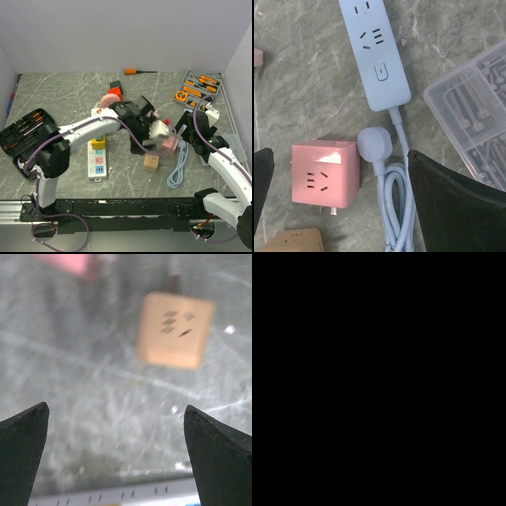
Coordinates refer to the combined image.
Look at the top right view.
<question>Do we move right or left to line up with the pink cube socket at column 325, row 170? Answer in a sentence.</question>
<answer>It's left for the pink cube socket at column 325, row 170.</answer>
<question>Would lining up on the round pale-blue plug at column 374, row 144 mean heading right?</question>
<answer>Yes</answer>
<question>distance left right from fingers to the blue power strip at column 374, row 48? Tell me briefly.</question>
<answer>About 3.2 cm right.</answer>
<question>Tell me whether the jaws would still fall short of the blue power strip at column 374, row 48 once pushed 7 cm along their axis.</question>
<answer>Yes</answer>
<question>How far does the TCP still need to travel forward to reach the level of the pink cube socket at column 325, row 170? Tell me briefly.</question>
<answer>2.6 cm in the pointing direction.</answer>
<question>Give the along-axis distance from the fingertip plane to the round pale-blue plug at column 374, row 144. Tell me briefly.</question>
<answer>The round pale-blue plug at column 374, row 144: 5.0 cm.</answer>
